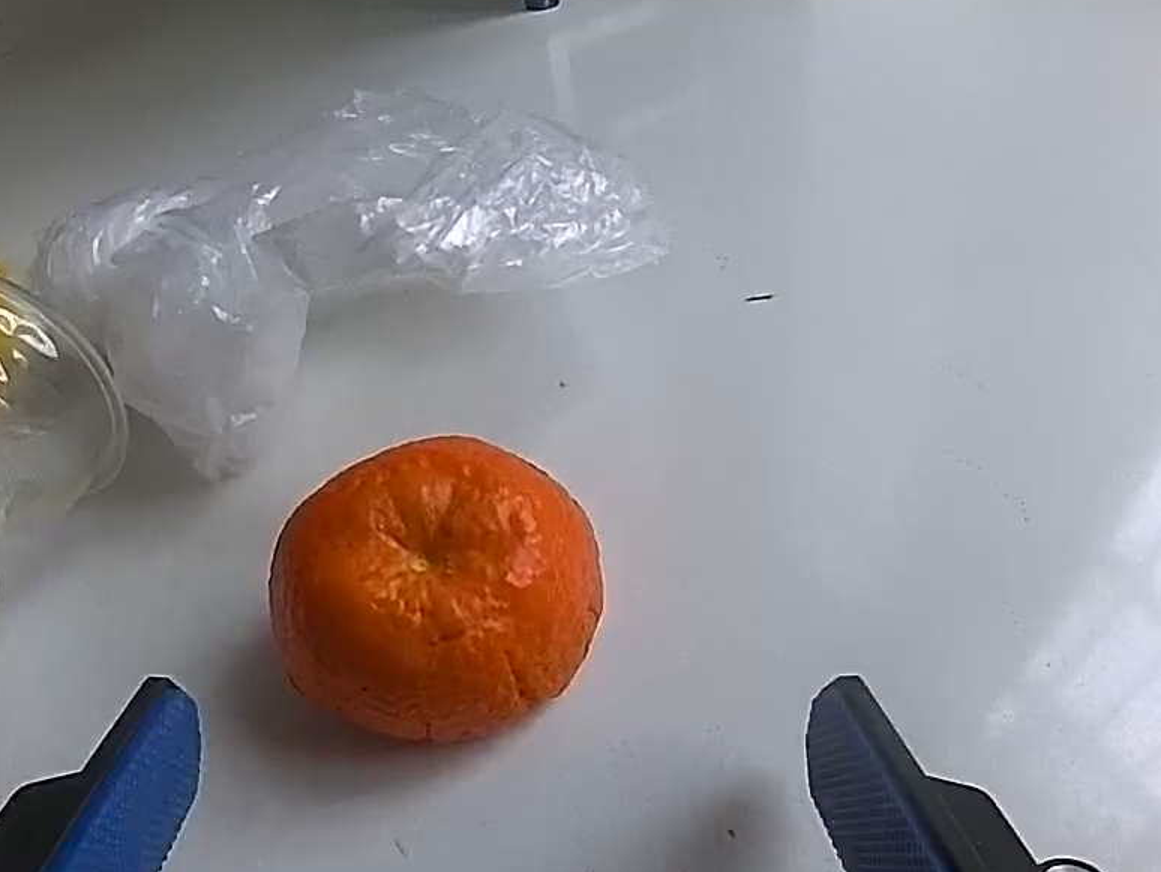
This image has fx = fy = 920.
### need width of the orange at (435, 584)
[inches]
About 1.8 inches.

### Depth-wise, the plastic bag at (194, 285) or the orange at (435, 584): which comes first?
The orange.

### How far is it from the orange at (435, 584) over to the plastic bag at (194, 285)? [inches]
About 2.8 inches.

